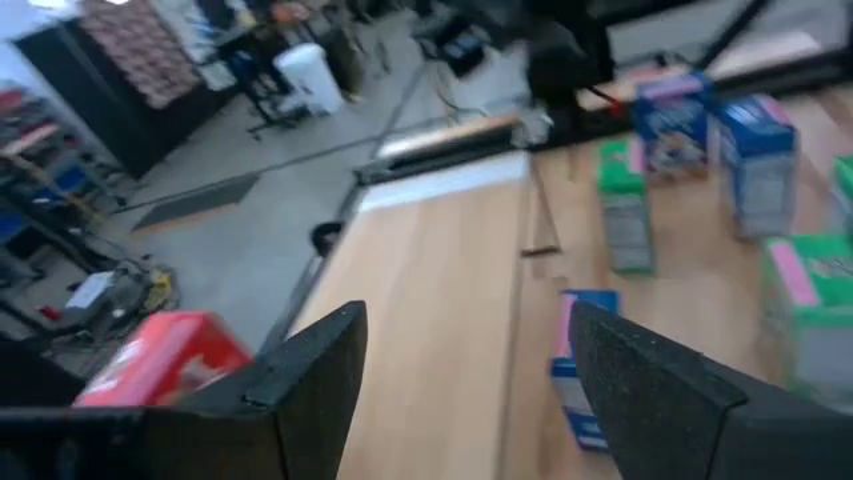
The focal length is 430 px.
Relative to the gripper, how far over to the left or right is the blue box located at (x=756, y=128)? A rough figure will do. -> 11 inches to the right
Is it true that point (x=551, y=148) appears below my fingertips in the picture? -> No
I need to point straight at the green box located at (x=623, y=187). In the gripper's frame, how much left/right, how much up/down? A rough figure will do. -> 6 inches to the right, 1 inch down
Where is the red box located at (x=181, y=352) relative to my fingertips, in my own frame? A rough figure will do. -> 5 inches to the left, 2 inches down, 3 inches forward
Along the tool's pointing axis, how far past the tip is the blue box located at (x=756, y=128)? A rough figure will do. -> About 11 inches
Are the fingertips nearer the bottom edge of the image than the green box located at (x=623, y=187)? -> Yes
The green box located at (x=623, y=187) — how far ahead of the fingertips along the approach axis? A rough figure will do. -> About 11 inches
